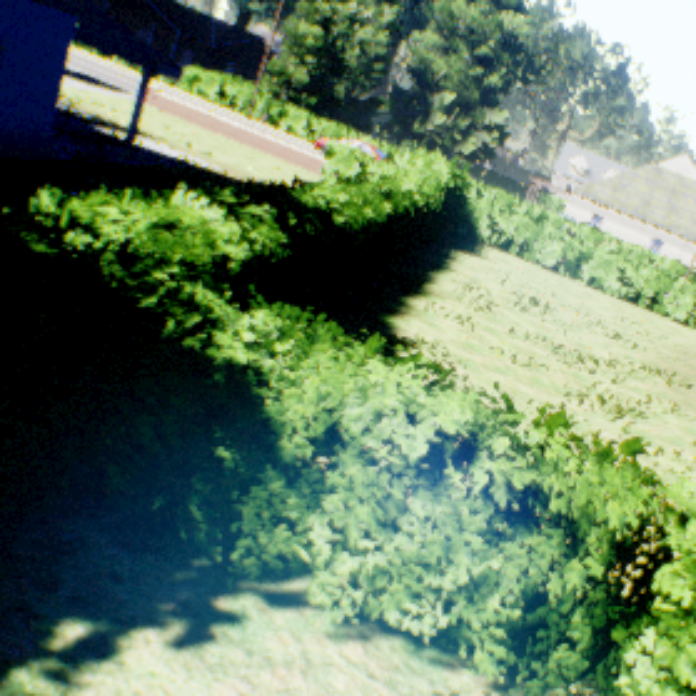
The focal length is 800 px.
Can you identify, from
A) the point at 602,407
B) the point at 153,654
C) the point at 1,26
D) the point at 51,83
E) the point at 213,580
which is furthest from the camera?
the point at 51,83

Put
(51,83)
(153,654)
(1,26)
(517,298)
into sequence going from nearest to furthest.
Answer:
(153,654), (1,26), (51,83), (517,298)

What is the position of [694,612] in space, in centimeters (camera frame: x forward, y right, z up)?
(592, 277, -212)

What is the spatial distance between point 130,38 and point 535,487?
19998mm

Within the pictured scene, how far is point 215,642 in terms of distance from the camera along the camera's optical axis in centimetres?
647

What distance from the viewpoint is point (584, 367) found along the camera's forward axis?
64.3 ft

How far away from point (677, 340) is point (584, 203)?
106 feet

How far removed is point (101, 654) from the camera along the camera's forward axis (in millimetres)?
6063

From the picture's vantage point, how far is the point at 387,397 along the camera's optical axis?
6.37 meters

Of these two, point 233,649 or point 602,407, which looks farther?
point 602,407

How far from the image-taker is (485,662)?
21.4 feet

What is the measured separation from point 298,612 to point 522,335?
14955 mm

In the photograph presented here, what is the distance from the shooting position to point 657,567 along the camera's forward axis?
687 cm

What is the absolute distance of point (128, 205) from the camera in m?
9.63

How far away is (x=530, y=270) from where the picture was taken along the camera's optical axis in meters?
34.1

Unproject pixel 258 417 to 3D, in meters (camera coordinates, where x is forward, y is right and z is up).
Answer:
(6.64, -0.65, -0.57)

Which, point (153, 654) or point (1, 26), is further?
point (1, 26)

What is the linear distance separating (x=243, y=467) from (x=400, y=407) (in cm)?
146

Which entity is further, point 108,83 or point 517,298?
point 108,83

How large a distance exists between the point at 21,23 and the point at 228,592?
16.1m

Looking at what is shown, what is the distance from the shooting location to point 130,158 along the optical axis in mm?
25844

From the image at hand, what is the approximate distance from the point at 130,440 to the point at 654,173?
62.5 m

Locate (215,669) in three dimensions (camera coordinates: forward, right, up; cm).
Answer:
(619, -92, -240)
